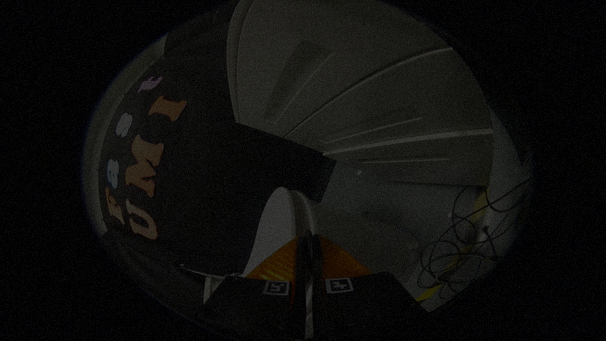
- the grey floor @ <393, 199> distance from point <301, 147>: 834 mm
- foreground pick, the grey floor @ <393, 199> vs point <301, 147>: the grey floor @ <393, 199>
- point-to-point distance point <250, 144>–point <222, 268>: 1400 mm
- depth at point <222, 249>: 1031 mm
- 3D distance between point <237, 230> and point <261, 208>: 318 mm
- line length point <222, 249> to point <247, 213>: 530 mm
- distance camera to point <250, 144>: 976 mm
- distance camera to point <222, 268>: 1040 mm
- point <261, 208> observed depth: 1118 mm
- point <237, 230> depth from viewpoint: 1061 mm
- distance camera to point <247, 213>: 1070 mm
